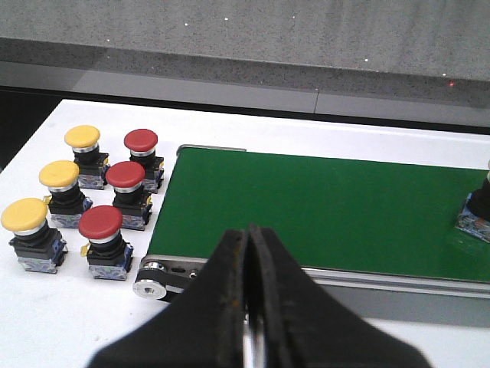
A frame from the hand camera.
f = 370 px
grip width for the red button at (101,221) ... 3.7 centimetres.
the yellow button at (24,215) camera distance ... 34.0 centimetres.
